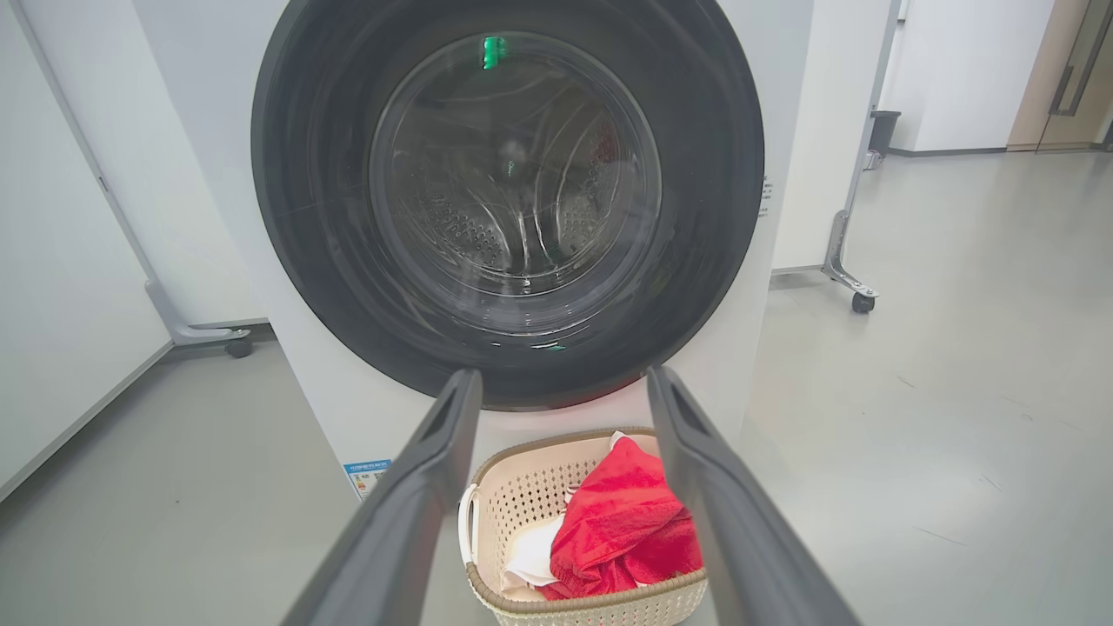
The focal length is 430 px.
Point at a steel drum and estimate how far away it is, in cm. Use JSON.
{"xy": [513, 208], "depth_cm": 46.3}
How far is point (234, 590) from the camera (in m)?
0.526
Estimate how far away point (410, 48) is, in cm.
34.6
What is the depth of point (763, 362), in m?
0.891
